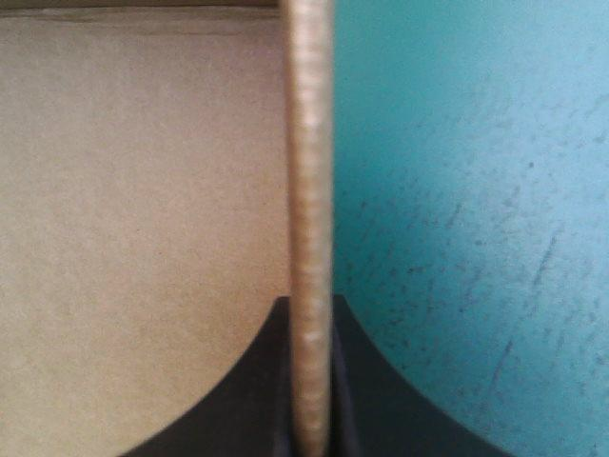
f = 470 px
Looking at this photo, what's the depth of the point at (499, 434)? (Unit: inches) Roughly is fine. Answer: 9
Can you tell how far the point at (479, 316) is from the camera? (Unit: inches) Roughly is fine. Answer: 9
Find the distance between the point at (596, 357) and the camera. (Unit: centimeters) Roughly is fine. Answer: 21
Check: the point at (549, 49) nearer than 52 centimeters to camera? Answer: Yes
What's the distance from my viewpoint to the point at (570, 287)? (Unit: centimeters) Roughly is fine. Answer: 22
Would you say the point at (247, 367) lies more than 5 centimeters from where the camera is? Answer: Yes
